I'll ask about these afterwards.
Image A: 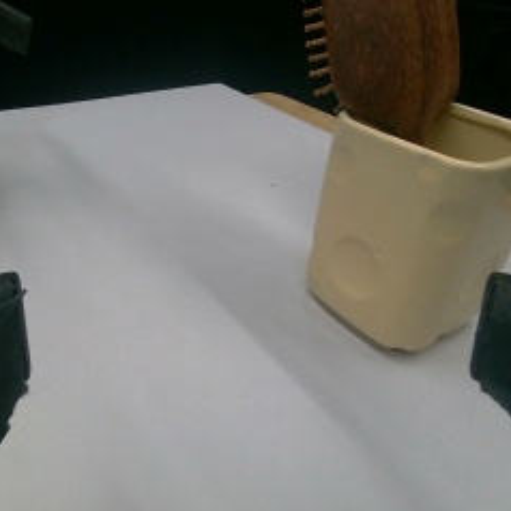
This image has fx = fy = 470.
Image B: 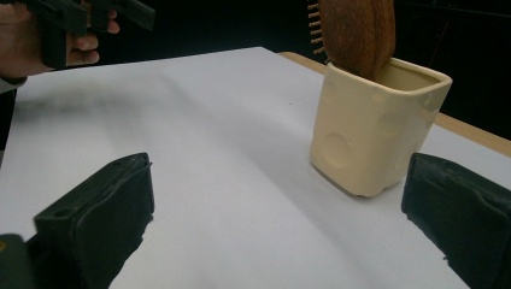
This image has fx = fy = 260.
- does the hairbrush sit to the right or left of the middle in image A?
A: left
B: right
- B
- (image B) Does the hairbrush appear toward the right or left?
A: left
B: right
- B
